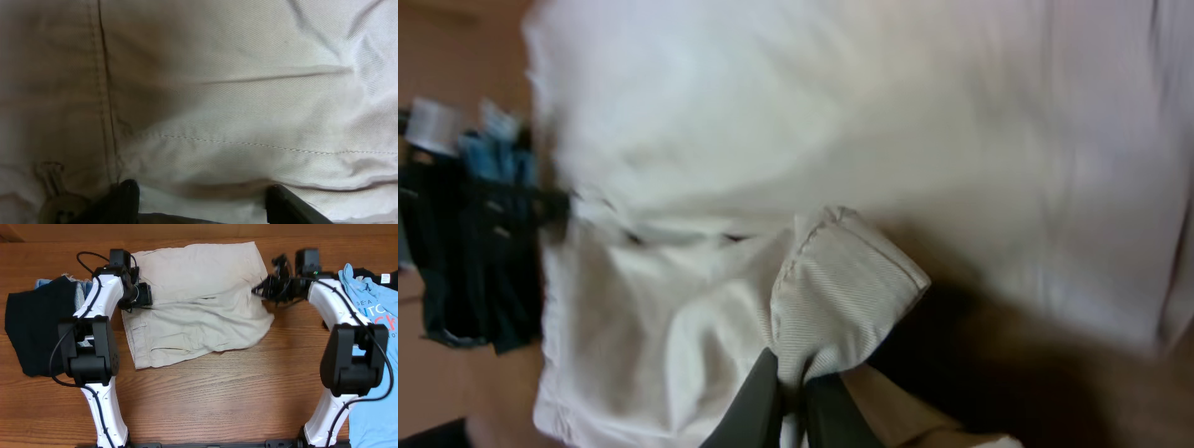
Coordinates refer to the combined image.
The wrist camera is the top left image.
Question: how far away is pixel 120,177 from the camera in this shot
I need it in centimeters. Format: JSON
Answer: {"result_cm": 9.2}

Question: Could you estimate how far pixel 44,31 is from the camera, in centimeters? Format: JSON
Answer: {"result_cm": 8.5}

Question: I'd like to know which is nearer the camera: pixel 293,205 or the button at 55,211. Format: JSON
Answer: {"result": "pixel 293,205"}

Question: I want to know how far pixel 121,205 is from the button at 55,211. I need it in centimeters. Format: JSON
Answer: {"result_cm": 3.7}

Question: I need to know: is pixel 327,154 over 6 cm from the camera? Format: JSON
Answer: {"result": true}

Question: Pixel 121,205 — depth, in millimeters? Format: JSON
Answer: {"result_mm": 77}

